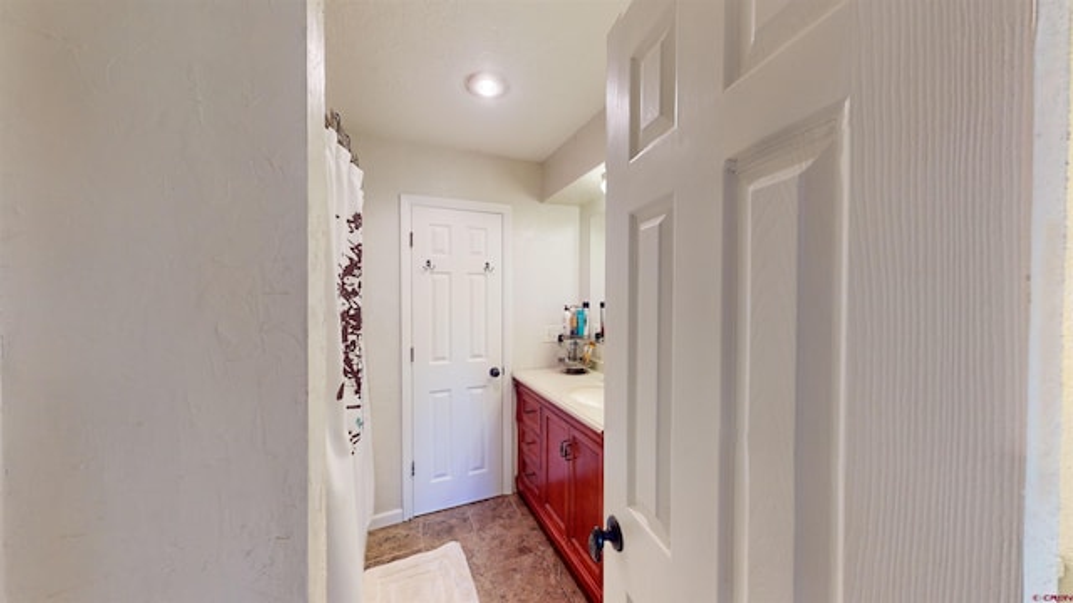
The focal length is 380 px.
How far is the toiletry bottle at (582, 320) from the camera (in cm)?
256.8
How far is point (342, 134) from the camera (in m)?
1.322
